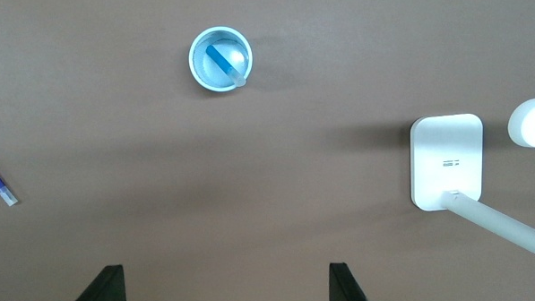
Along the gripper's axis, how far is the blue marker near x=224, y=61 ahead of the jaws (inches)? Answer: ~14.9 inches
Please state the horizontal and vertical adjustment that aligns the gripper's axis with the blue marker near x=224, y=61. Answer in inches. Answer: Left 1.0 inches, then up 5.6 inches
